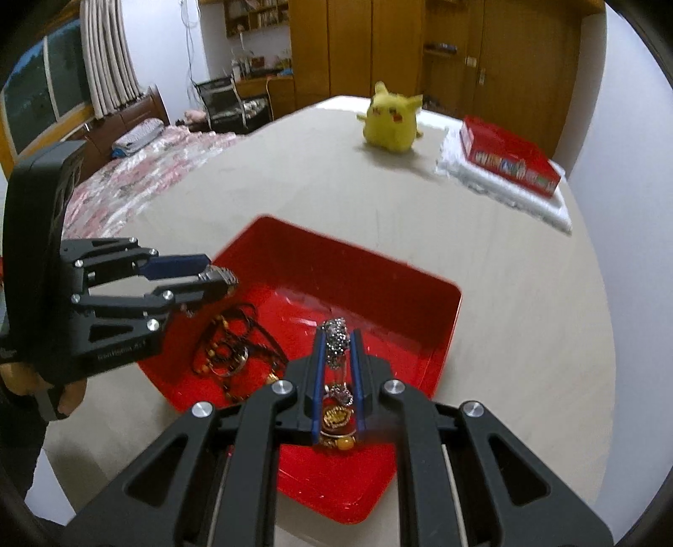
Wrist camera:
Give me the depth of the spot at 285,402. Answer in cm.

7.1 cm

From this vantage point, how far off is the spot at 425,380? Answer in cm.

22.2 cm

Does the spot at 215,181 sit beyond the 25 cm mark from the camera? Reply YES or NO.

YES

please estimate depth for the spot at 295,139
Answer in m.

0.604 m

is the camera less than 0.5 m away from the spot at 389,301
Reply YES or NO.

YES

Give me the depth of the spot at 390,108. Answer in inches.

17.9 in

